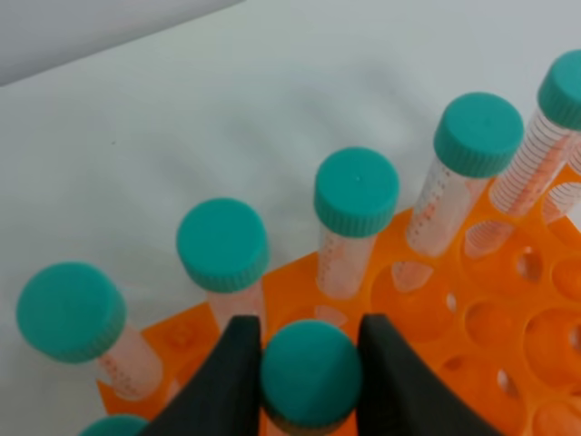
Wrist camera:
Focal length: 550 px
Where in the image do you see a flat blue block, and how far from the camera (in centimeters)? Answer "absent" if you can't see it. absent
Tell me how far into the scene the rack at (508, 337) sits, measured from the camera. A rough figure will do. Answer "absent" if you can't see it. about 19 centimeters
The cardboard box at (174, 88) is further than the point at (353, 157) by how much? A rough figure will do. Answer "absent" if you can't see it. absent
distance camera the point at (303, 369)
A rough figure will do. about 11 centimeters
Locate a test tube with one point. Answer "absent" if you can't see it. (310, 371)
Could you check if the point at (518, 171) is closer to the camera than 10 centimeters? no
